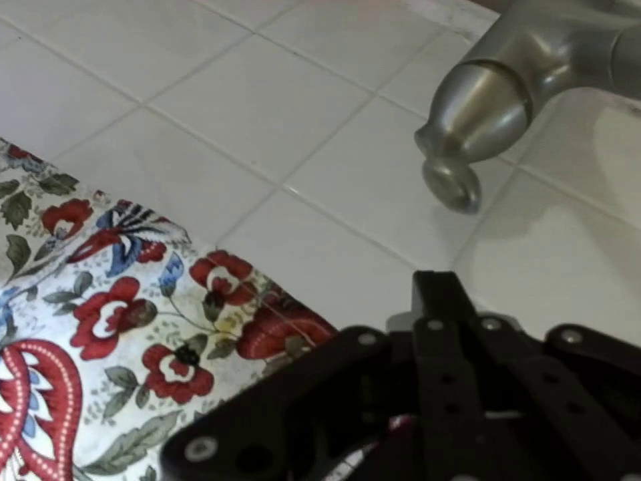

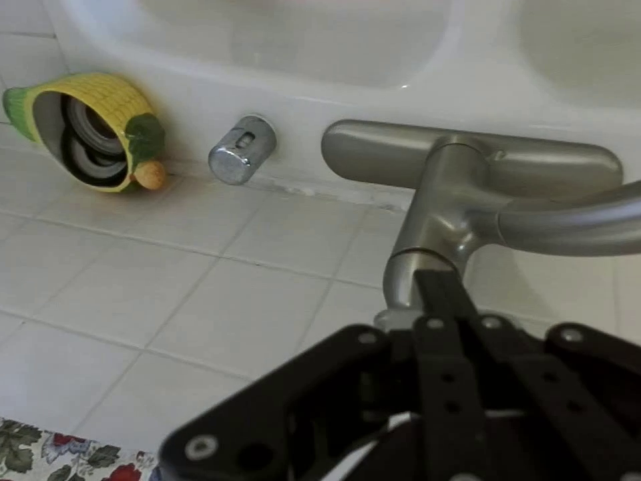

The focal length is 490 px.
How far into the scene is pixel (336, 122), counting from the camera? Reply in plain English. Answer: I'd estimate 45.2 cm.
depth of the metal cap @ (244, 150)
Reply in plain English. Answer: The depth is 44.4 cm.
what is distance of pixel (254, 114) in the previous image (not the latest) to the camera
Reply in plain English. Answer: Estimated at 32.7 cm.
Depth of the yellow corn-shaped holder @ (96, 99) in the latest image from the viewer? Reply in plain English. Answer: It's 46.3 cm away.
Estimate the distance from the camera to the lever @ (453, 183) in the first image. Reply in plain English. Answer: Approximately 24.0 cm.
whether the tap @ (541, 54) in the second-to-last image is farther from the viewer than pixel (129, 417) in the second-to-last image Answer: Yep
